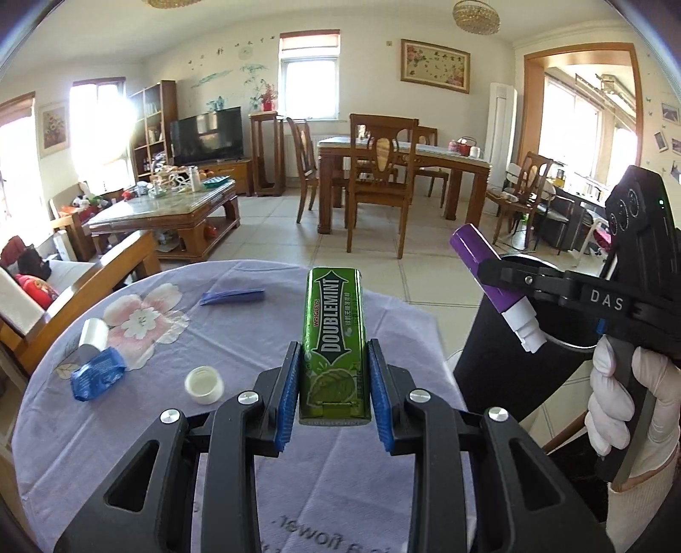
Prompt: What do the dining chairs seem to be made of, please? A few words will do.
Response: Brown wood, it seems.

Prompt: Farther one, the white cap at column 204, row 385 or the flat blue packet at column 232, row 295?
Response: The flat blue packet

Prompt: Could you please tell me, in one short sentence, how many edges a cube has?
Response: A cube has twelve edges.

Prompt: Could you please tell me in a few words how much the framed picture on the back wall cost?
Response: Sorry, the photo can't show that.

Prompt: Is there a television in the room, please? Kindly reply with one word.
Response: Yes

